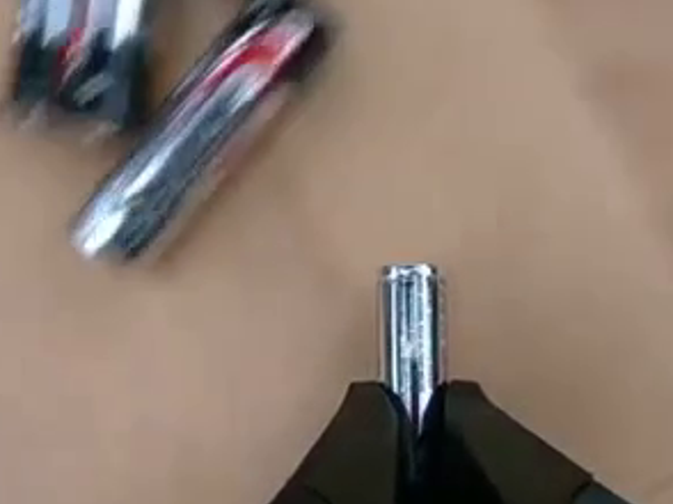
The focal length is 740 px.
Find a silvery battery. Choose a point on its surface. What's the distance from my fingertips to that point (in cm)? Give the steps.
Where the fingertips would meet: pixel (424, 430), depth ≈ 11.0 cm
Silvery battery: pixel (271, 44), depth ≈ 11.4 cm
Forward = object depth − fingertip depth = 11.4 − 11.0 = 0.4 cm
Right of the fingertips ≈ -2.3 cm
Down from the fingertips ≈ -5.8 cm
Distance = √(forward² + right² + down²) = √(0.4² + (-2.3)² + (-5.8)²) = 6.3 cm
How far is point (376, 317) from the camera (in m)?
0.11
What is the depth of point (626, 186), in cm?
10.8
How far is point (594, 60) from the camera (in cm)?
11.1
